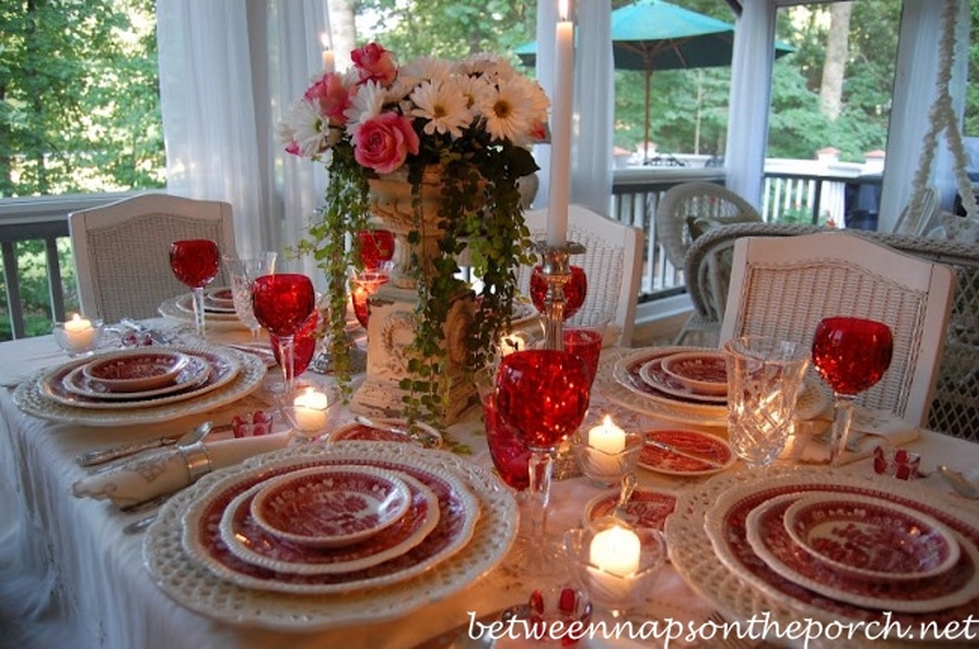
[request] the camera and the folded napkin at 172,469 more than 700 millimeters apart?
[reply] yes
[request] Between the surface at 308,544 and the surface at 866,509, what's the distance?
[reply] Approximately 506 millimeters.
[request] How far do you reckon the red glass goblet at 541,425 is from the stone urn vase at 405,303?
[reply] About 390 millimeters apart.
